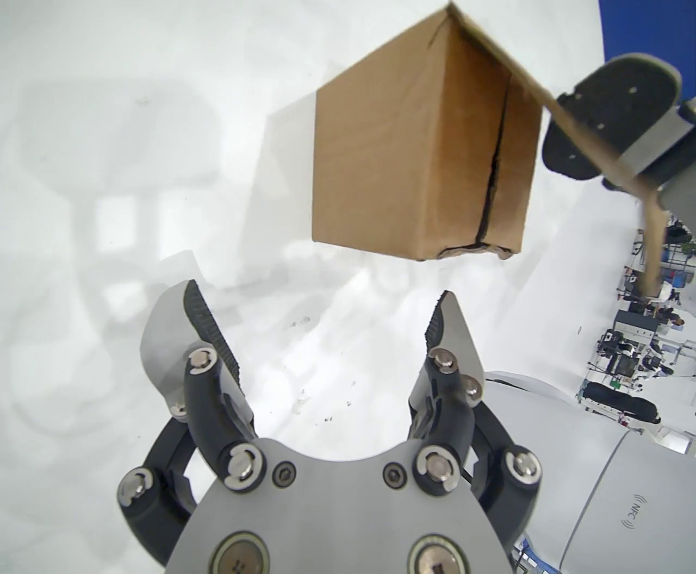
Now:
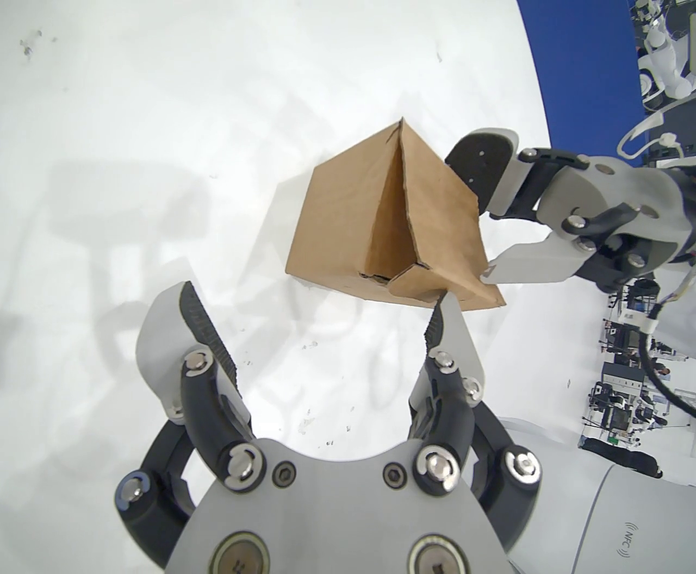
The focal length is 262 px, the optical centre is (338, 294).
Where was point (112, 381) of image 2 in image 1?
[58, 381]
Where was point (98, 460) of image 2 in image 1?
[65, 461]
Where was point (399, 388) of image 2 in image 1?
[406, 355]
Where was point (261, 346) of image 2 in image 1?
[240, 326]
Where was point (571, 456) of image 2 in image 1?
[581, 421]
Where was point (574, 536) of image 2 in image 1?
[578, 501]
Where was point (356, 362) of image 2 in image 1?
[358, 335]
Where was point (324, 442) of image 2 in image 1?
[322, 418]
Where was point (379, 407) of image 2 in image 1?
[384, 378]
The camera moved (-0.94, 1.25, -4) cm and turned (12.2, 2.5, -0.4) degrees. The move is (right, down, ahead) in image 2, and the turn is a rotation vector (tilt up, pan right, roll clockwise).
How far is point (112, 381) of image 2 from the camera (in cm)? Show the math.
Match in image 1: (58, 381)
Lens distortion: too large to triangulate
Depth: about 12.9 cm
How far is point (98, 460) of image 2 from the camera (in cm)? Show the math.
Match in image 1: (65, 461)
Lens distortion: too large to triangulate
Depth: about 12.7 cm
